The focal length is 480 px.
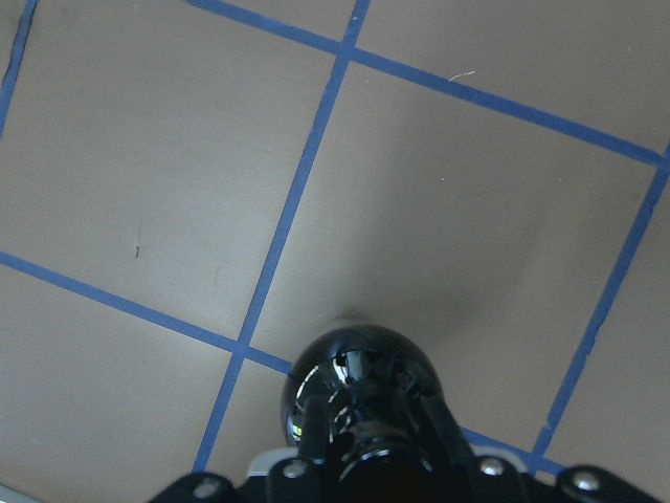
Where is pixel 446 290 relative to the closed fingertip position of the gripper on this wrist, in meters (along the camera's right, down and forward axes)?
(0.068, -0.029, 0.200)

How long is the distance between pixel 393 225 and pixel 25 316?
30.6 centimetres

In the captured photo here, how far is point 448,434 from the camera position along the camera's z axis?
13.3cm

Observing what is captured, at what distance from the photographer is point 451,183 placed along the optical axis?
35.2 cm

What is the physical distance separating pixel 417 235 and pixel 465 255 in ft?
0.125

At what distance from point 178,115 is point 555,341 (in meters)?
0.327

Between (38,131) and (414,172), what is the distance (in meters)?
0.293

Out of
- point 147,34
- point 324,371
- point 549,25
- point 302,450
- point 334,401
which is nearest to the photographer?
point 302,450

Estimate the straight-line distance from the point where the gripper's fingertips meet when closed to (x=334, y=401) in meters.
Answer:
0.026

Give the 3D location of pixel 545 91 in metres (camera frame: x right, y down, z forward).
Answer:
(0.145, -0.112, 0.340)

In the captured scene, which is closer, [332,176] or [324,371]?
[324,371]

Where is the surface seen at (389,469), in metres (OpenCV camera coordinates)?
(0.014, 0.061, 0.134)

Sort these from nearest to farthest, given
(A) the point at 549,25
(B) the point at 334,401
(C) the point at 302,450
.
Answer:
(C) the point at 302,450 < (B) the point at 334,401 < (A) the point at 549,25

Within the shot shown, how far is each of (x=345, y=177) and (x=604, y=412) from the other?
259mm

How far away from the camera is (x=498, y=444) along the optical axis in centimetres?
36.8

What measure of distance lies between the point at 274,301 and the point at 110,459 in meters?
0.195

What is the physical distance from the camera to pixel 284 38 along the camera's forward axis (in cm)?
35.3

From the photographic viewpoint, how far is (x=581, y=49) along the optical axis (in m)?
0.335

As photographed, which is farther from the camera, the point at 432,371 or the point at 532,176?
the point at 532,176

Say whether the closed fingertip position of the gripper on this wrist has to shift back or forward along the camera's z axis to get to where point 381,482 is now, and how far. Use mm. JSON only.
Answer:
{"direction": "back", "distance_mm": 28}

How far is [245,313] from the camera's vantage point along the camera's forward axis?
37.6 cm

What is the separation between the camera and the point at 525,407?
0.363m

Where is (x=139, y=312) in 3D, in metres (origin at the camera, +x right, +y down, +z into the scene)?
(-0.158, 0.049, 0.383)

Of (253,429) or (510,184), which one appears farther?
(253,429)

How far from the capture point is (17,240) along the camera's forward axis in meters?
0.387

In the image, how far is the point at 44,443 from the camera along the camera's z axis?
403mm

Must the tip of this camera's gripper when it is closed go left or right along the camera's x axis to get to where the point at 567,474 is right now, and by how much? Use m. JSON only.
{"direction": "right", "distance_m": 0.039}
